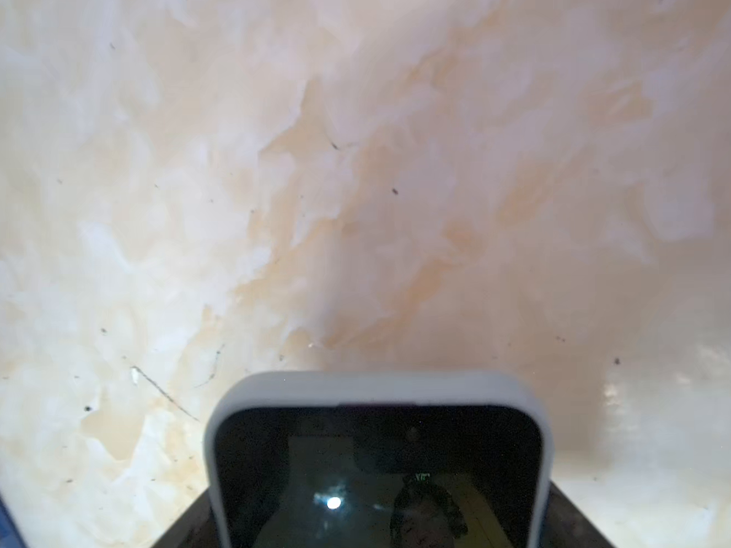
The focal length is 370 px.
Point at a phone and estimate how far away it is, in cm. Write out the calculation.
Position in the image: (381, 478)
Opposite edges: (212, 504), (546, 503)
Size in the image = √((546 − 212)² + (504 − 503)²) = 334 px
Real size ≈ 7.0 cm
Distance = focal length × real size / size in the image = 370 × 7.0 / 334 = 7.8 cm
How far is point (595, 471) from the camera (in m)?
0.102
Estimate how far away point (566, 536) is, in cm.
7.4
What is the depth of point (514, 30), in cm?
8.9
